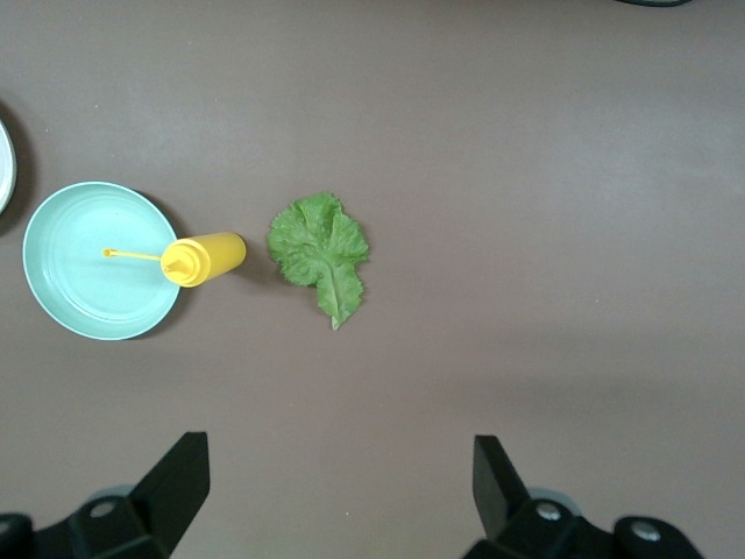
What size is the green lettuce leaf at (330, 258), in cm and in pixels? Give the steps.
True size ≈ 14.0 cm
Edges: (285, 210), (361, 291)
Size in the image = √((361 − 285)² + (291 − 210)²) = 111 px
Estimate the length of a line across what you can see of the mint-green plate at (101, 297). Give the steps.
True size ≈ 19.9 cm
Edges: (95, 181), (105, 339)
Size in the image = √((105 − 95)² + (339 − 181)²) = 158 px
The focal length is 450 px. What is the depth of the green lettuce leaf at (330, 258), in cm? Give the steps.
Depth = focal length × true size ÷ size in the image = 450 × 14.0 ÷ 111 = 56.8 cm
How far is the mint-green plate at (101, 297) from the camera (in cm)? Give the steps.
Depth = focal length × true size ÷ size in the image = 450 × 19.9 ÷ 158 = 56.7 cm
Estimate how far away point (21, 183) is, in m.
0.567
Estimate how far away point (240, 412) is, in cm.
61.1
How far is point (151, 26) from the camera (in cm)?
53.5
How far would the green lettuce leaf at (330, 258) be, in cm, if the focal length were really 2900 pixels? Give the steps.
Depth = focal length × true size ÷ size in the image = 2900 × 14.0 ÷ 111 = 365.8 cm
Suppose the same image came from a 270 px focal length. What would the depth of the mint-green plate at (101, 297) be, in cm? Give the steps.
Depth = focal length × true size ÷ size in the image = 270 × 19.9 ÷ 158 = 34.0 cm
